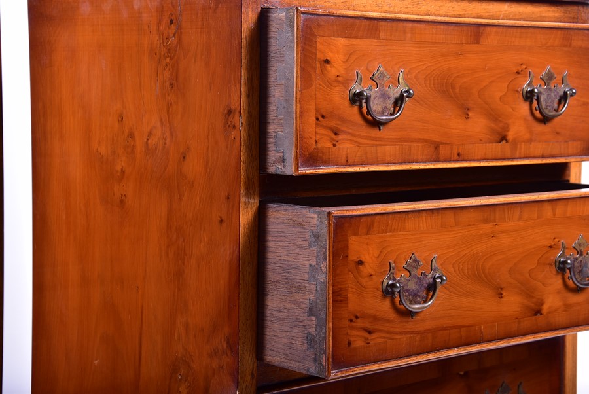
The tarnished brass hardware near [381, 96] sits 1.28 m from the camera.
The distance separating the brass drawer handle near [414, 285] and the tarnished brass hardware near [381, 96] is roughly 0.19 m.
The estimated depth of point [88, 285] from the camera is 1.31 m.
